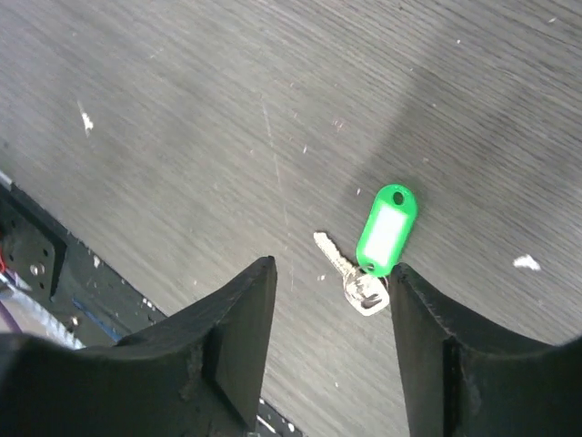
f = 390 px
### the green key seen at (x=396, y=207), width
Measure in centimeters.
2.0 centimeters

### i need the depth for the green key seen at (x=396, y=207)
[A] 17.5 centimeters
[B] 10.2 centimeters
[A] 17.5 centimeters

